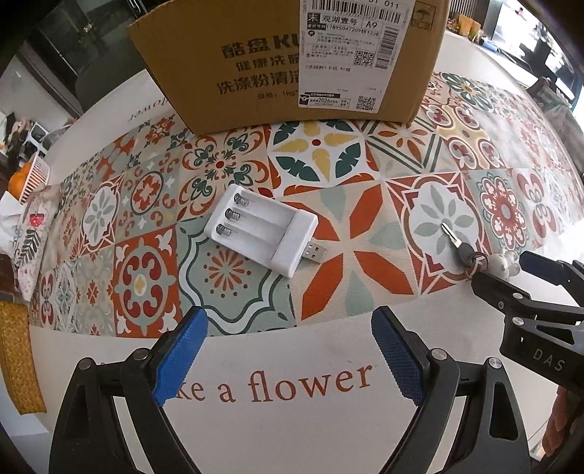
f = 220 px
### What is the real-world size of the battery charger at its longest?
Approx. 9.0 centimeters

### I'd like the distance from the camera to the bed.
I don't see the bed anywhere in the frame.

